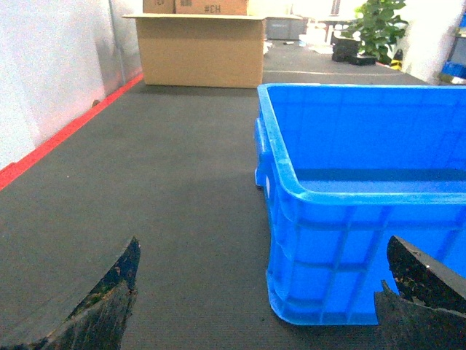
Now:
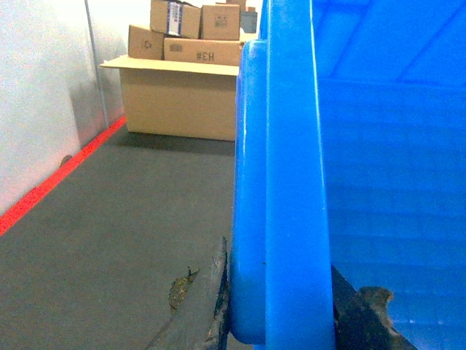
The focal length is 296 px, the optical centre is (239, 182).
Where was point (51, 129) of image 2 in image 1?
[81, 78]
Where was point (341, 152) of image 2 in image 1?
out of view
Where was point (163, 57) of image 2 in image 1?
[174, 12]
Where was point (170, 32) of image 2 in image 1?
out of view
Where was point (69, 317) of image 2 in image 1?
[131, 178]
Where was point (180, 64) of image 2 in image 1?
[192, 14]
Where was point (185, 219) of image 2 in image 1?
[208, 131]
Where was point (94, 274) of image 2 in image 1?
[143, 159]
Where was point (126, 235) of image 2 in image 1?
[162, 140]
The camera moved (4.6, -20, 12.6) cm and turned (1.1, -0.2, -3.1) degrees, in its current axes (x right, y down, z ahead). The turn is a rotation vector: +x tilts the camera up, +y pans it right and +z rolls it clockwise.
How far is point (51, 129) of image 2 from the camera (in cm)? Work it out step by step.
Same point in image 1: (81, 78)
Lens distortion: small
Without the rotation = (81, 78) rotated by (-1.1, 0.2, 3.1) degrees = (89, 76)
Shift in y = 76 - 129 = -53 px
Pixels from centre = 76 - 182 = -106 px
Depth = (focal length × move down - pixels from centre × move ahead) / shift = (296 × (-20) - (-106) × 12.6) / (-53) = (-5920 - (-1335.6)) / (-53) = -4584.4 / (-53) = 86.5 cm
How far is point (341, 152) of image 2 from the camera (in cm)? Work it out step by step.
Same point in image 1: out of view, so can't triangulate
Estimated depth ≈ 26.9 cm
